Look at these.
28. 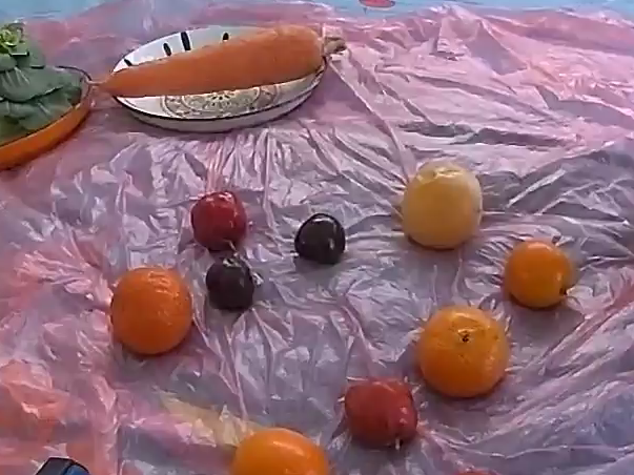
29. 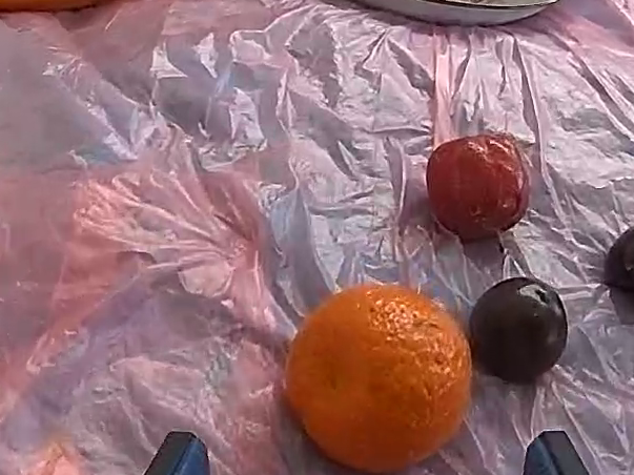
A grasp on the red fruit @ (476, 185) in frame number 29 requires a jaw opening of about 3.4 cm.
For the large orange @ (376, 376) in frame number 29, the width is 4.5 cm.
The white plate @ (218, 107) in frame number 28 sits 50.4 cm from the camera.
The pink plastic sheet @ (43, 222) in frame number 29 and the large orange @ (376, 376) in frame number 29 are 10.5 cm apart.
